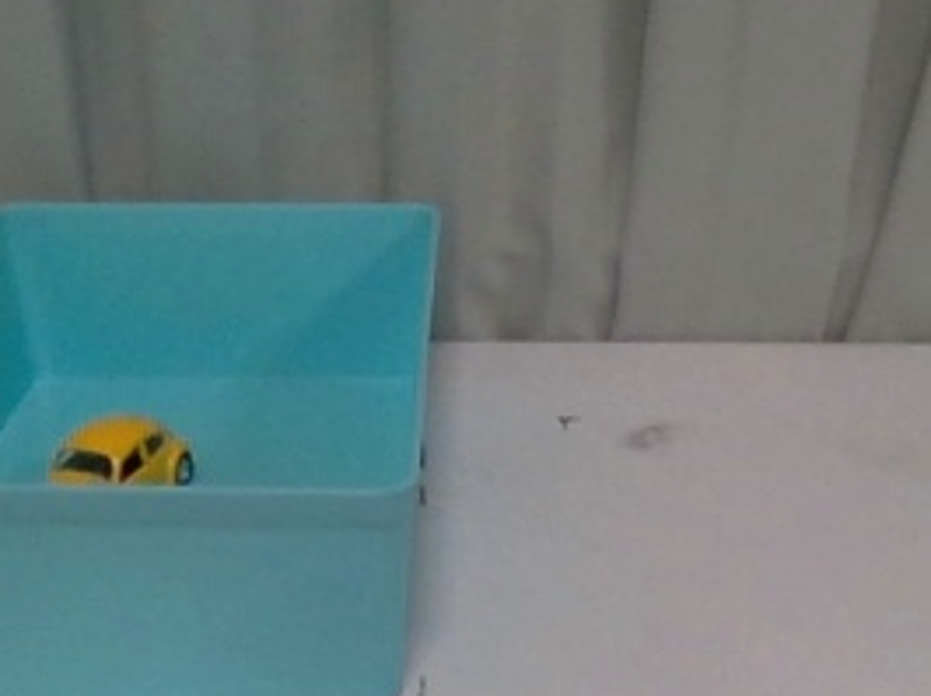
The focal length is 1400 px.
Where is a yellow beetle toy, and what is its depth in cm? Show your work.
Position in the image: (127, 456)
Endpoints: (61, 449), (190, 449)
Apparent span = 190 − 61 = 129 px
Actual span ≈ 5.7 cm
Depth = focal length × actual span / apparent span = 1400 × 5.7 / 129 = 61.9 cm
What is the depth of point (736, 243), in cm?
72.7
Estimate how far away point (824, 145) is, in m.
0.70
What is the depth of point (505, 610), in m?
0.58
